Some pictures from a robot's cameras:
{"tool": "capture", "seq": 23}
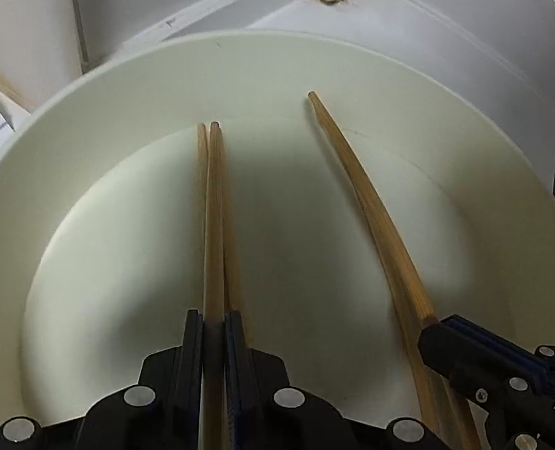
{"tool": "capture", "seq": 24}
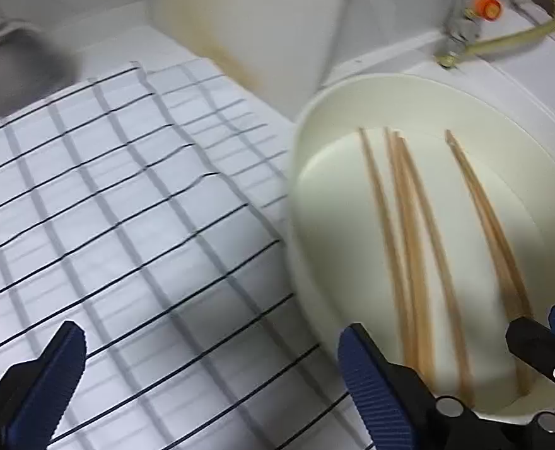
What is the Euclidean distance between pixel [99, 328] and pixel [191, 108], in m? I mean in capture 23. 0.123
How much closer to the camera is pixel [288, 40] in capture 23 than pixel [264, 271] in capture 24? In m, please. 0.085
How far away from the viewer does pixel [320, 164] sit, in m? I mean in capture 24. 0.312
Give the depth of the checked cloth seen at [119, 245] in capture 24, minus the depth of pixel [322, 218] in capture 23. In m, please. 0.063
